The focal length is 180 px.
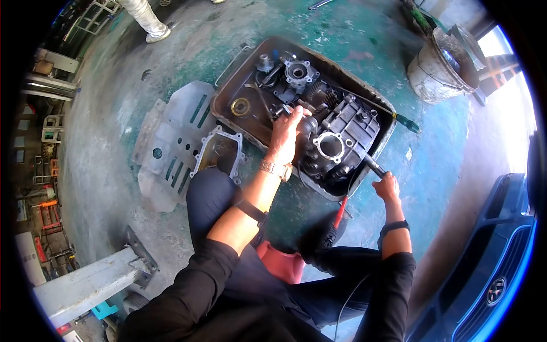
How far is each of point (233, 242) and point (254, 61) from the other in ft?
2.288

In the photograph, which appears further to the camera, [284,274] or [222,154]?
[222,154]

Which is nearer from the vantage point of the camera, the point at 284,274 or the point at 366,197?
the point at 284,274

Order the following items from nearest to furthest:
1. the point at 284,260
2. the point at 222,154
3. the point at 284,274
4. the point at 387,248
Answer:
the point at 387,248 < the point at 284,274 < the point at 284,260 < the point at 222,154

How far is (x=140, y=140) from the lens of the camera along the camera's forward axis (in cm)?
66.7

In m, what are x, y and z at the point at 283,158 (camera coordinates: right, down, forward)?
(0.019, -0.033, 0.349)

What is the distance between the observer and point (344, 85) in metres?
0.582

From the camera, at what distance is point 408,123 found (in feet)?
1.504

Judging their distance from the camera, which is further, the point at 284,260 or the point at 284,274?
the point at 284,260

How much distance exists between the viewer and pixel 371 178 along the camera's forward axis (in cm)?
64.7

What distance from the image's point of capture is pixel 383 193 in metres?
0.427

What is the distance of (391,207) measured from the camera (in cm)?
36.9

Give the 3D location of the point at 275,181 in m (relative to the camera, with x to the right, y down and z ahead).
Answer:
(0.003, 0.014, 0.352)

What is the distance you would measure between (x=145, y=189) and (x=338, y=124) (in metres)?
0.931

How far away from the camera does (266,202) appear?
0.344 m

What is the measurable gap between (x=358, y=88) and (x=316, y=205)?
1.611ft

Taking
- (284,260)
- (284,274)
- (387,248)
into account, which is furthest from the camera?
(284,260)

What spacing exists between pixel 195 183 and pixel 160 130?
614mm

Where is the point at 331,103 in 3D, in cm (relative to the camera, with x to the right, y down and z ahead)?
(20.3, -25.3, 56.0)

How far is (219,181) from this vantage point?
33.9 cm

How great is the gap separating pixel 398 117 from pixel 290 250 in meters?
0.685

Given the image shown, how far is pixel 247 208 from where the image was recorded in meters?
0.318

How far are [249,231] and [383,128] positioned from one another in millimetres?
593
